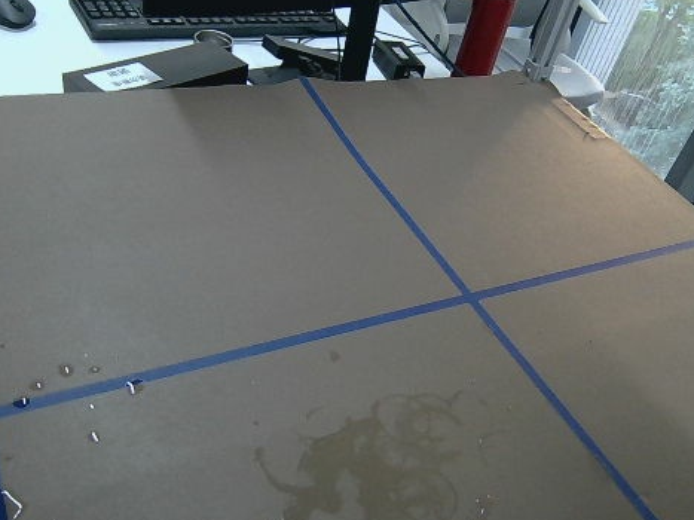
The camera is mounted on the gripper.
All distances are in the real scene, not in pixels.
point column 27, row 79 to point column 647, row 294 dist - 83.3 cm
farther of point column 275, row 459 and point column 27, row 79 - Point column 27, row 79
depth gap point column 92, row 186 vs point column 333, row 510 - 20.7 cm
point column 647, row 294 distance from viewpoint - 68.9 cm
